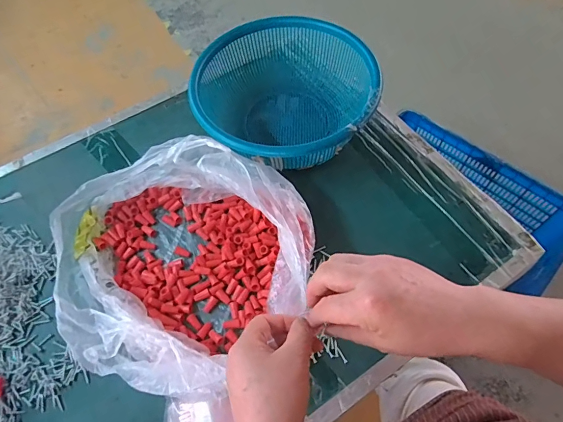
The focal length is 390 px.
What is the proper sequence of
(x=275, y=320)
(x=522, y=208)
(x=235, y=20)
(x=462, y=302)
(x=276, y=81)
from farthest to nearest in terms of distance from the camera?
(x=235, y=20) > (x=522, y=208) > (x=276, y=81) > (x=275, y=320) > (x=462, y=302)

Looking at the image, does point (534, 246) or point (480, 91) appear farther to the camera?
point (480, 91)

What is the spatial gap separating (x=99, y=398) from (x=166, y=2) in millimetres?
2259

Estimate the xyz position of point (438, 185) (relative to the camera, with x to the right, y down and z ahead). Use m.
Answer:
(0.246, -0.040, 0.604)

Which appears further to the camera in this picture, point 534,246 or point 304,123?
point 304,123

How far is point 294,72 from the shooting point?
0.710 metres

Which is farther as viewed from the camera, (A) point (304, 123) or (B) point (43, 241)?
(A) point (304, 123)

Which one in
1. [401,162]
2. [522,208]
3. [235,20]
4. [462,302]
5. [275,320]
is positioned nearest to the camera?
[462,302]

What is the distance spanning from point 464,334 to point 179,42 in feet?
7.026

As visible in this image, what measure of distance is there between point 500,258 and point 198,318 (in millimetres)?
428

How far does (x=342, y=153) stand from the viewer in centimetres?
63.4

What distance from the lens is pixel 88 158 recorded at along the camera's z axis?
657 mm

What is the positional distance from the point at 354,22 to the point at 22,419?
1796 millimetres

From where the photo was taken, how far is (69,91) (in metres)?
1.840

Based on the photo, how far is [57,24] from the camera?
6.836 feet

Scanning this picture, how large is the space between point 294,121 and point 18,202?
475 millimetres

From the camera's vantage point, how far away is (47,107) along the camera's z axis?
1.761 meters

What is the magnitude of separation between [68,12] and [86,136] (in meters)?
1.939

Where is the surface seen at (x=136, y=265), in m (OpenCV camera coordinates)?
(-0.204, 0.077, 0.546)

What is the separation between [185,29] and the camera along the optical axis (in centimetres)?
209.1

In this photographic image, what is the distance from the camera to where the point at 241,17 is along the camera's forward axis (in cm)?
200.5

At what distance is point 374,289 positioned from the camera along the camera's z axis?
0.999 ft

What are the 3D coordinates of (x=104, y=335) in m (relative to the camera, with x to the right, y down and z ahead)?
(-0.200, 0.141, 0.438)
